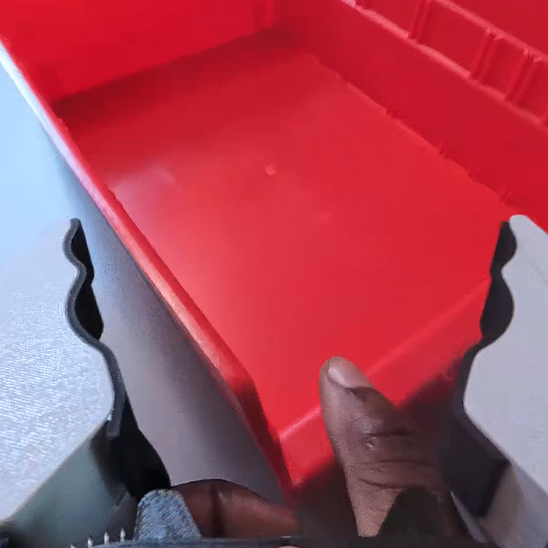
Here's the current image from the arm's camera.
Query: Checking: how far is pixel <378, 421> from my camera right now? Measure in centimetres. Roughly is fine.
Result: 11 centimetres.
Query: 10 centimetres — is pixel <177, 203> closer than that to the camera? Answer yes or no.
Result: No.
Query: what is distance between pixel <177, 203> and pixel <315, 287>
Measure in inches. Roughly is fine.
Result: 3 inches.
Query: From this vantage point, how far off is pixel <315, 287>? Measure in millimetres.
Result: 233 millimetres.
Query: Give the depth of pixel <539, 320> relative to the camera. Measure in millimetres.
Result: 91 millimetres.
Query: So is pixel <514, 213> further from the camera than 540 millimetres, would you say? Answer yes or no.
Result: No.
